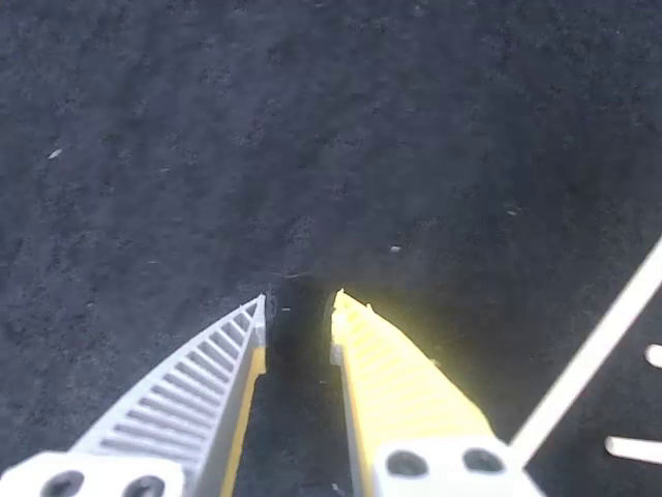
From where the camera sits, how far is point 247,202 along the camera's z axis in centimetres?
13.6

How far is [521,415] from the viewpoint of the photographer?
13.7 centimetres

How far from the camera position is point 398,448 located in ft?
0.25

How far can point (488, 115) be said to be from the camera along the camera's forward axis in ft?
0.46

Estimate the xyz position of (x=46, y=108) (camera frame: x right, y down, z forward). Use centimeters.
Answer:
(-7.8, -3.8, 13.5)

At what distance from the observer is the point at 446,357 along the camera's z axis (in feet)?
0.45

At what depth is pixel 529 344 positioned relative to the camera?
0.14m

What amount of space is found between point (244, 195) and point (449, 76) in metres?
0.07

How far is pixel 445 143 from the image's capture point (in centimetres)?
13.8

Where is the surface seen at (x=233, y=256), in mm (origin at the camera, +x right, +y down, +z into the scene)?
(-25, 4, 136)

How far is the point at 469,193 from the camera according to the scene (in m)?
0.14

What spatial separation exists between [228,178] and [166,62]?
38 millimetres

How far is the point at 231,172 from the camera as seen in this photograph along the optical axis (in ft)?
0.45

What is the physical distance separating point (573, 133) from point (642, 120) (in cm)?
2.1

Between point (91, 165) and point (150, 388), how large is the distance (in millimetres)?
74

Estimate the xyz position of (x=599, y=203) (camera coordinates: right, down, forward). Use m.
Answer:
(0.082, -0.011, 0.139)

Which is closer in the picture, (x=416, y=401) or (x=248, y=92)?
(x=416, y=401)

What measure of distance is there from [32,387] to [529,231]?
150 millimetres

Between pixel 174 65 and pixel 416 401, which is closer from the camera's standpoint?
pixel 416 401

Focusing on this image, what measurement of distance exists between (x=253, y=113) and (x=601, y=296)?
11.4 cm

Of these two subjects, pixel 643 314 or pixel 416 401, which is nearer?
pixel 416 401
